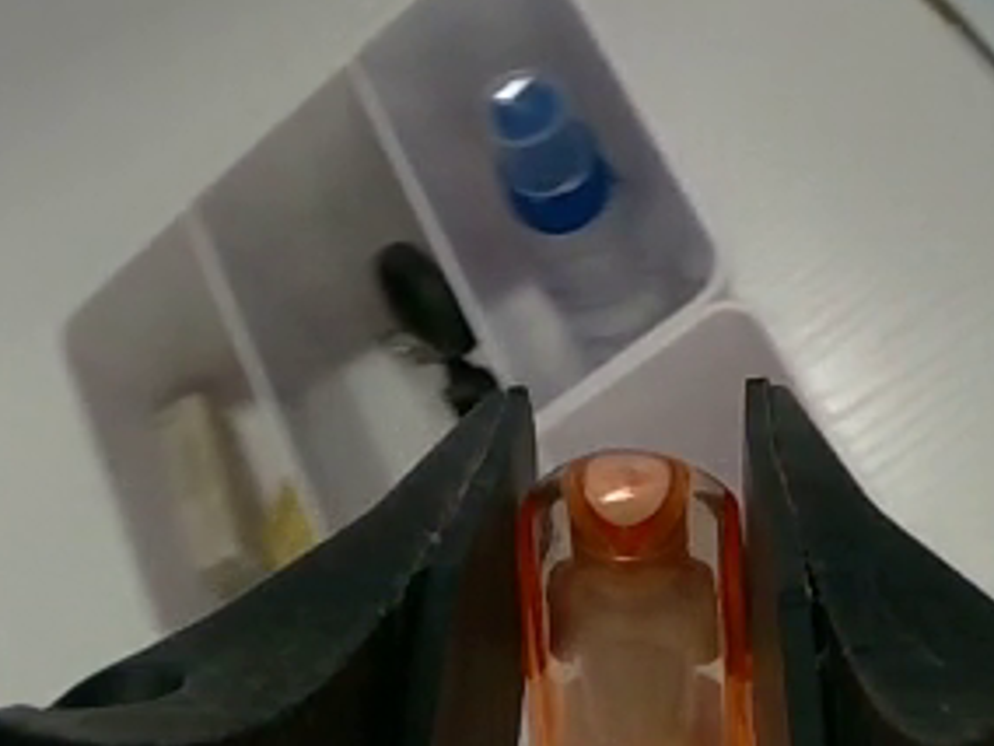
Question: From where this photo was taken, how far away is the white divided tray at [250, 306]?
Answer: About 12 inches

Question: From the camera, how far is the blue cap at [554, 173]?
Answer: About 11 inches

